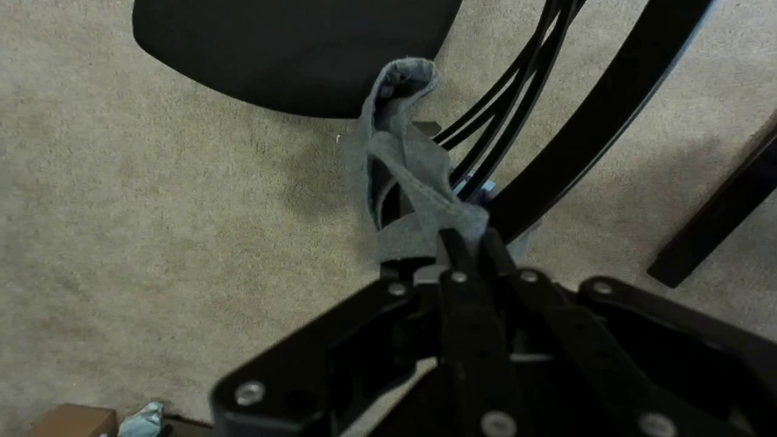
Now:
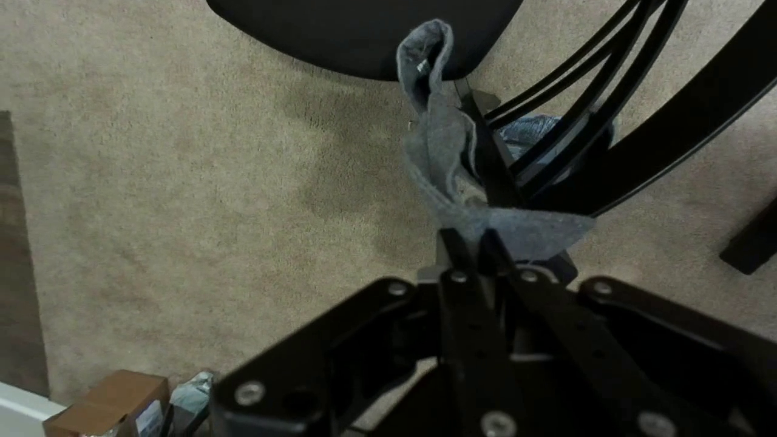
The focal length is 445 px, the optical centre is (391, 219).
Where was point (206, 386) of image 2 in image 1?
[156, 416]
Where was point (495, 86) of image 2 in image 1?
[435, 113]
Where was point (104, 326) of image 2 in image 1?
[46, 359]
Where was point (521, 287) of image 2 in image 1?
on the gripper
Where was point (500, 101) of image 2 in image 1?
[440, 127]
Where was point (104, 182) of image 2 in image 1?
[43, 210]
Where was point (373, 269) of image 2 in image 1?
[325, 292]
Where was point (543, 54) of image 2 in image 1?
[479, 84]
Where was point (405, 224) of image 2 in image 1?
[354, 247]
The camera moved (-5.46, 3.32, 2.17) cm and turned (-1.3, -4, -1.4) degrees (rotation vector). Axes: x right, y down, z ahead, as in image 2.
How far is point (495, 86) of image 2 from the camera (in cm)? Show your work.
Same point in image 1: (435, 113)
Lens distortion: small
Without the rotation = (435, 113) rotated by (1.3, 4, 1.4) degrees = (470, 103)
Disparity in x = 470 - 495 = -25 px
Pixels from centre = 470 - 391 = 79 px
Depth = (focal length * move right - pixels from centre * move ahead) / disparity = (445 * (-5.46) - 79 * 2.17) / (-25) = (-2429.7 - 171.43) / (-25) = -2601.13 / (-25) = 104.0 cm
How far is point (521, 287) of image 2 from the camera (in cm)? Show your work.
Same point in image 1: it moves with the camera, so can't triangulate
Depth: about 12.2 cm
